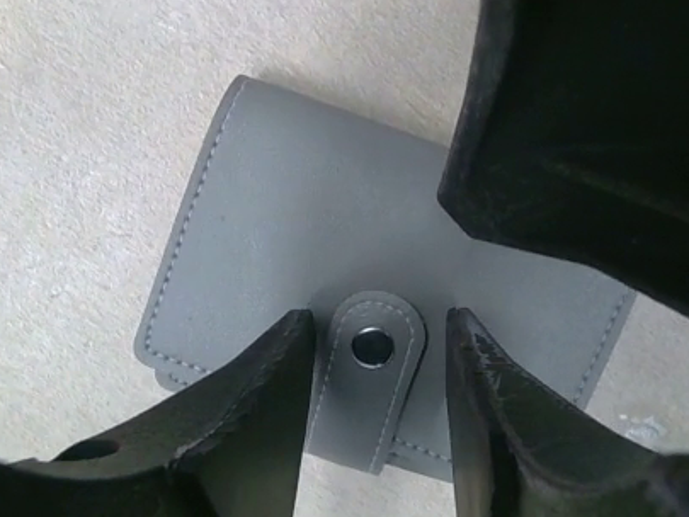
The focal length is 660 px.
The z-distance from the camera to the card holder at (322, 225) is 152 mm.
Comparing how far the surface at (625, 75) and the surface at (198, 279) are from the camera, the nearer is the surface at (625, 75).
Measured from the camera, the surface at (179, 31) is 162 mm away.
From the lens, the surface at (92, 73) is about 167 mm away.
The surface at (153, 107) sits 167 mm from the camera.
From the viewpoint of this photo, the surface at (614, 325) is 152 mm away.
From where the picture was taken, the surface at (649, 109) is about 63 mm away.
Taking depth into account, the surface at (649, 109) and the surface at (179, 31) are 129 mm apart.
